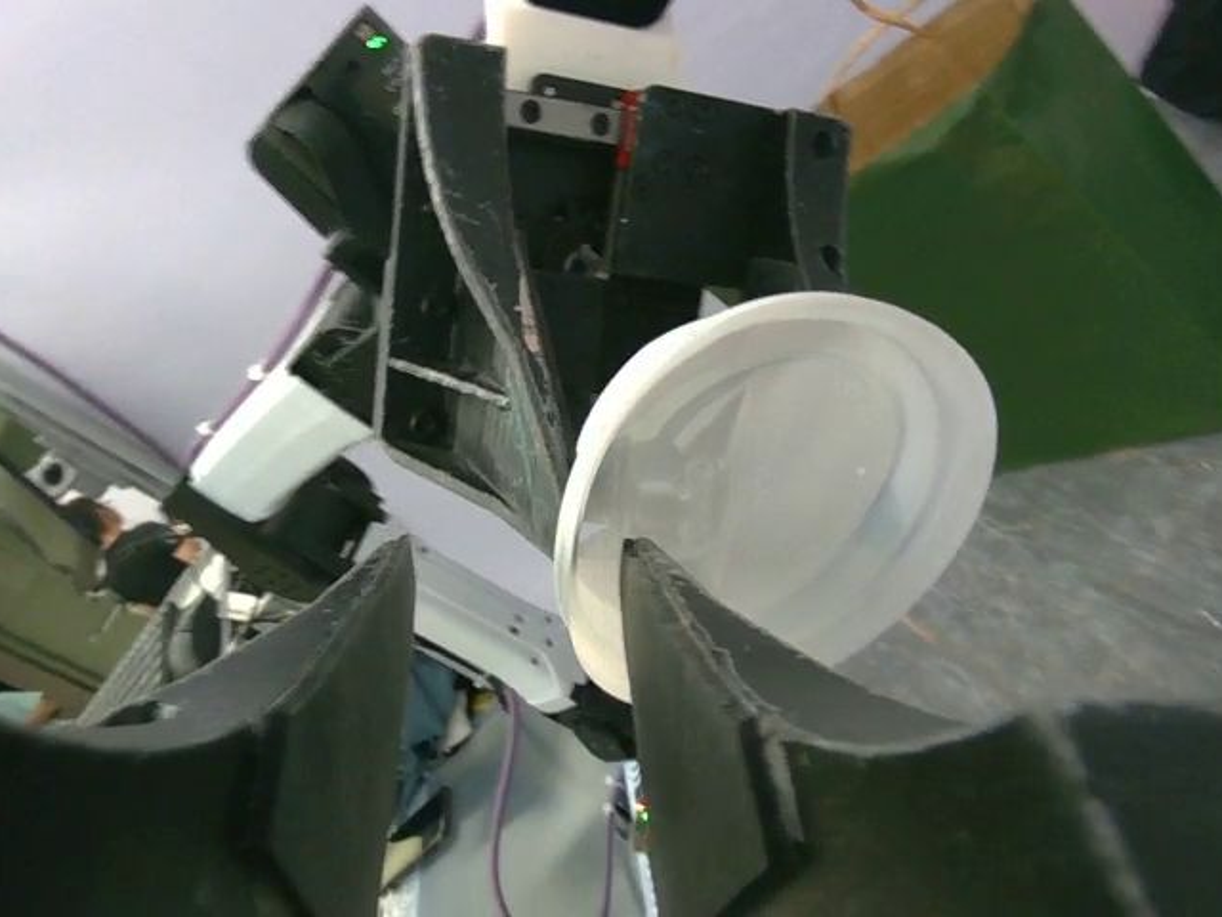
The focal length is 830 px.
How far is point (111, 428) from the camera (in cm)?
87.4
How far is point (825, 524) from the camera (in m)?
0.175
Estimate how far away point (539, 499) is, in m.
0.162
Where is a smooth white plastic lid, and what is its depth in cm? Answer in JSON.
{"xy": [783, 449], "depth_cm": 16.3}
